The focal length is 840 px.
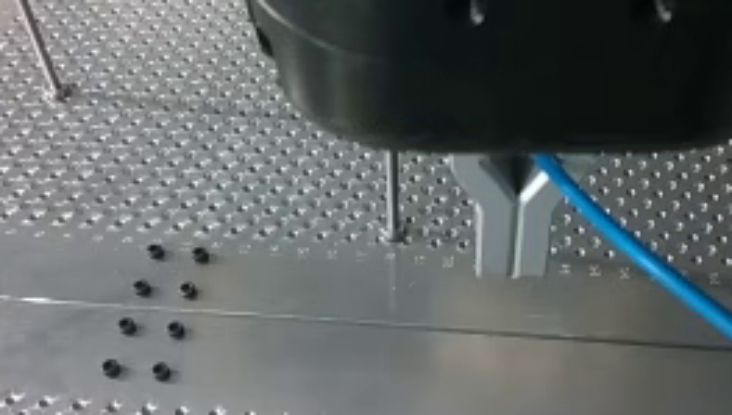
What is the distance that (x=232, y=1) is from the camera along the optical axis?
78.5cm

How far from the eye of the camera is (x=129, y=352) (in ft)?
1.766

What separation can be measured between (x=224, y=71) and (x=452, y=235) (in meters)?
0.257

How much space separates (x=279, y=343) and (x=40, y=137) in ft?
0.894

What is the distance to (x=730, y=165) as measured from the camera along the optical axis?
2.042ft

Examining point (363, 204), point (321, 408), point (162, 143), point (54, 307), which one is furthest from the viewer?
point (162, 143)

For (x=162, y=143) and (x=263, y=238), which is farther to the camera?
(x=162, y=143)

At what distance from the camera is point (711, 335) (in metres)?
0.524

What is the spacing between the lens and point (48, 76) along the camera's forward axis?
0.691 metres

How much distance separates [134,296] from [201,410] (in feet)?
0.327

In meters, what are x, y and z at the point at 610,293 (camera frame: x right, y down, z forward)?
(0.163, 0.057, 0.550)

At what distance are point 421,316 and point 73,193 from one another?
271mm

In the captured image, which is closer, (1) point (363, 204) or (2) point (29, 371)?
(2) point (29, 371)

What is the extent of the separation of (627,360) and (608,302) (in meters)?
0.045

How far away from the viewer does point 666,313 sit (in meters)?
0.537

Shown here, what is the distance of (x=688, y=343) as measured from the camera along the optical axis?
0.521 metres

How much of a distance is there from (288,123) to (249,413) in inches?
9.86

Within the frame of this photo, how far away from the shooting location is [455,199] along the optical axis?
2.009 feet

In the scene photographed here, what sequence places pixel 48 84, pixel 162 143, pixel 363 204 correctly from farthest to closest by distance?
pixel 48 84
pixel 162 143
pixel 363 204

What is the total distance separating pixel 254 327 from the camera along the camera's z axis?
547mm

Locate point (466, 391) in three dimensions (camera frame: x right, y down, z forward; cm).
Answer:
(6.1, 11.2, 50.9)

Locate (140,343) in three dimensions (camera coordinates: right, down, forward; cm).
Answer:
(-13.9, 8.5, 54.2)
